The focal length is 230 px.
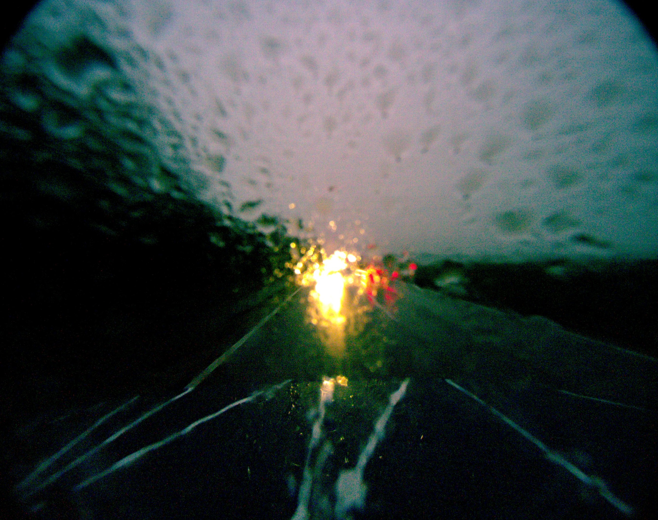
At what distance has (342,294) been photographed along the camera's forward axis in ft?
36.8

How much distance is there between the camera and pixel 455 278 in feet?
99.7

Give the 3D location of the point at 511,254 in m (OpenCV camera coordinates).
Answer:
(1.53, -0.07, 1.95)

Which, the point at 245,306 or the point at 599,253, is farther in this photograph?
the point at 245,306

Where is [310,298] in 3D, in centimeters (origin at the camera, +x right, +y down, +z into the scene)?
(-89, 159, 1011)

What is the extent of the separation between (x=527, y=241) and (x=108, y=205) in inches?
350

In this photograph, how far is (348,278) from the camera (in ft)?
68.2

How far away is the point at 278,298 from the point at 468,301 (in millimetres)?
8844

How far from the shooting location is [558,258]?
1773mm

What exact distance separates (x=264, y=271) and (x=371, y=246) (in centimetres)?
2615

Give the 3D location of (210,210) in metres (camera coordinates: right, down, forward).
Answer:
(-6.05, -2.62, 11.68)

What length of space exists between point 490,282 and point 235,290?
1004 inches

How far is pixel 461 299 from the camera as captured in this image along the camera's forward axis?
420 inches

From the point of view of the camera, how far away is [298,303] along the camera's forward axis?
30.0 feet

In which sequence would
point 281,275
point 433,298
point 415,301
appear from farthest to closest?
point 281,275 → point 433,298 → point 415,301

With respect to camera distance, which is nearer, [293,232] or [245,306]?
[245,306]

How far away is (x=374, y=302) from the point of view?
30.1 ft

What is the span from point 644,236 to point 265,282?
1989 cm

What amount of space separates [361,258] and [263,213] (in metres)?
30.2

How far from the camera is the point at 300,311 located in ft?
25.1

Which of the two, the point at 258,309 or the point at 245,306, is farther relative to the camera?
the point at 245,306

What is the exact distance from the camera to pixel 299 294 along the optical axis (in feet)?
38.3

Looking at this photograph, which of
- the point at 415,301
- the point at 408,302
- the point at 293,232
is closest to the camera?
the point at 408,302
